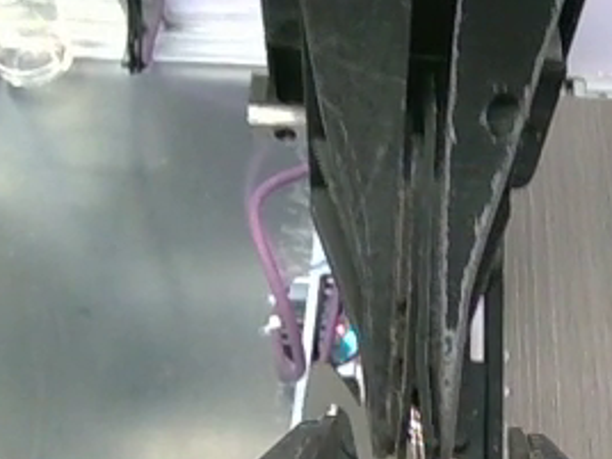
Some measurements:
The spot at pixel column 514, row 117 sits 181 mm from the camera.
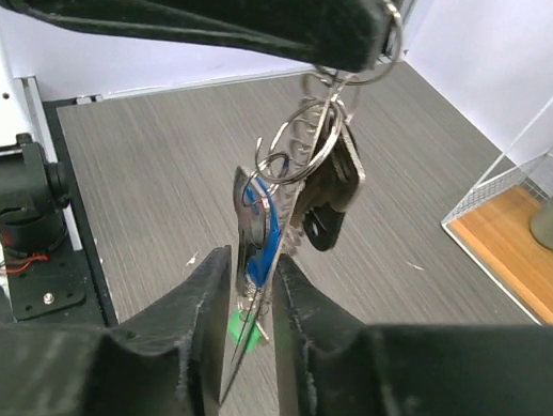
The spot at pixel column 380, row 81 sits 836 mm from the camera.
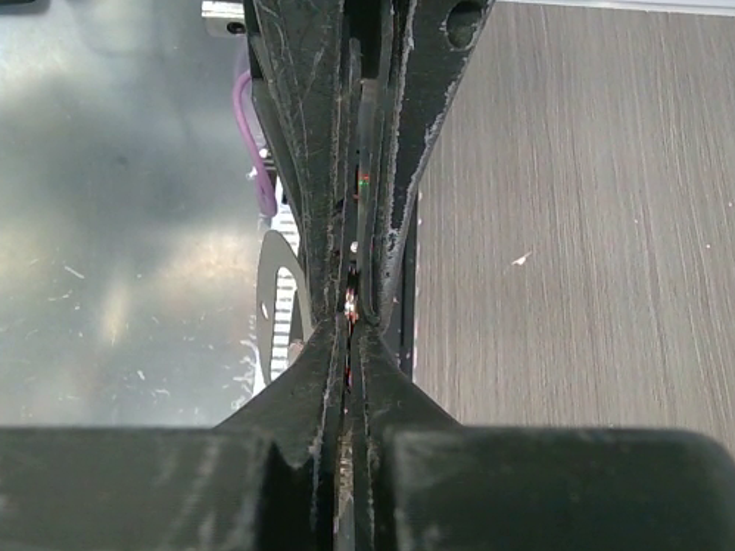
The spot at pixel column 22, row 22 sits 622 mm from the camera.
